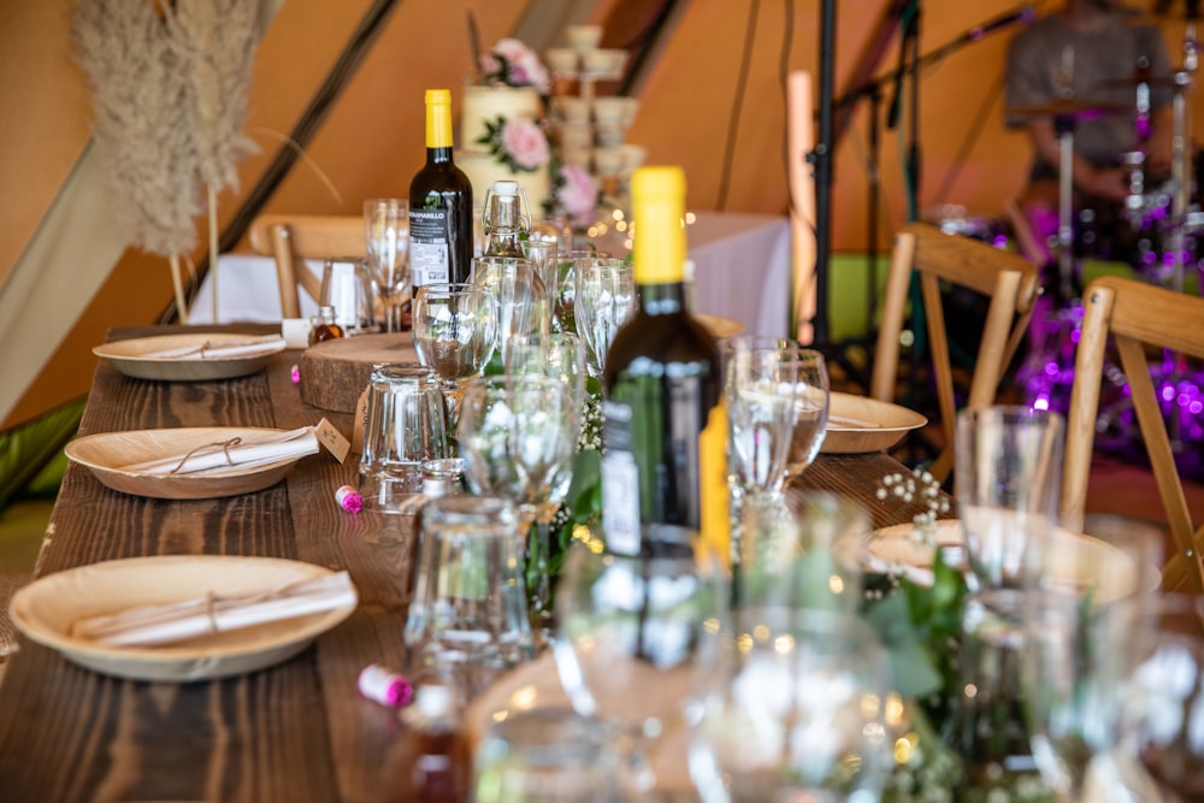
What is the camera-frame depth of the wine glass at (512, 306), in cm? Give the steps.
Edge pixels: (473, 263), (506, 352)
Physical span across the line of sight ≈ 9.1 cm
Span in the image = sqrt((506 - 473)^2 + (352 - 263)^2) = 95 px
Focal length ≈ 1330 px
Distance from the camera = focal length * physical span / span in the image = 1330 * 9.1 / 95 = 127.4 cm
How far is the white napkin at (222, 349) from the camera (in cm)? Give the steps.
Edge pixels: (140, 356), (286, 344)
Physical span across the line of sight ≈ 20.3 cm
Span in the image = sqrt((286 - 140)^2 + (356 - 344)^2) = 146 px
Distance from the camera = focal length * physical span / span in the image = 1330 * 20.3 / 146 = 184.9 cm
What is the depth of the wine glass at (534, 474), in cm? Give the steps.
Edge pixels: (534, 375), (534, 625)
Physical span across the line of sight ≈ 16.6 cm
Span in the image = 625 - 375 = 250 px
Distance from the camera = focal length * physical span / span in the image = 1330 * 16.6 / 250 = 88.3 cm
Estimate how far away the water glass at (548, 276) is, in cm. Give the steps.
Edge pixels: (524, 243), (553, 320)
Physical span across the line of sight ≈ 9.5 cm
Span in the image = sqrt((553 - 524)^2 + (320 - 243)^2) = 82 px
Distance from the camera = focal length * physical span / span in the image = 1330 * 9.5 / 82 = 154.1 cm
